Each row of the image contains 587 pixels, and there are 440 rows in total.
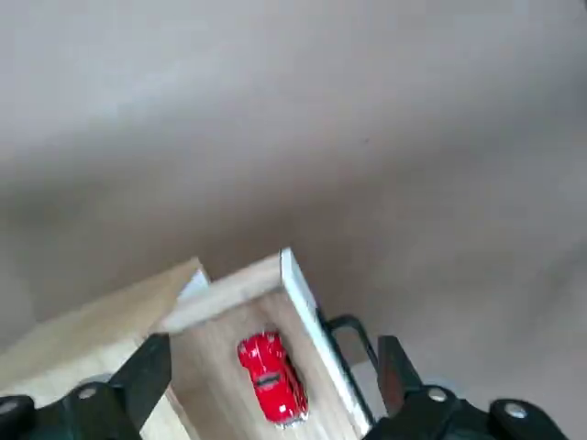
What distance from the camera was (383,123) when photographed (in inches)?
17.52

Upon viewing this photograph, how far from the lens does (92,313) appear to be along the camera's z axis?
435mm

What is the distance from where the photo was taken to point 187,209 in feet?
1.532

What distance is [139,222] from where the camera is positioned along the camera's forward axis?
470 millimetres

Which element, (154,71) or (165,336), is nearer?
(165,336)

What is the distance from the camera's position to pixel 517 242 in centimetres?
47.9

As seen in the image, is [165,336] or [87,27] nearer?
[165,336]

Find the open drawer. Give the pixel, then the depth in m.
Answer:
(225, 367), 0.383 m

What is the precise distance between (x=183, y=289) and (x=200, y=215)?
109mm

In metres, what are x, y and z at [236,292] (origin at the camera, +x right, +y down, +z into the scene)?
(-0.053, 0.061, 0.319)

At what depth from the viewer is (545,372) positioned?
1.709 feet

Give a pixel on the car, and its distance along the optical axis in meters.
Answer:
(274, 378), 0.358 meters

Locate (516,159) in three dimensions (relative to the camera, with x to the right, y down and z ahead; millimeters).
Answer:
(286, -85, 455)

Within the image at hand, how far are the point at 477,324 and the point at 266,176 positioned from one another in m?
0.363

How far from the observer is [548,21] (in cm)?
42.1

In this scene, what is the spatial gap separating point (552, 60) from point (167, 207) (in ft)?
1.687

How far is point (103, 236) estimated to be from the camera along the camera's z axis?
0.473 m

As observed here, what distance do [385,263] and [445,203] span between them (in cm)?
11.2

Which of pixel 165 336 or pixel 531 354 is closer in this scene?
pixel 165 336
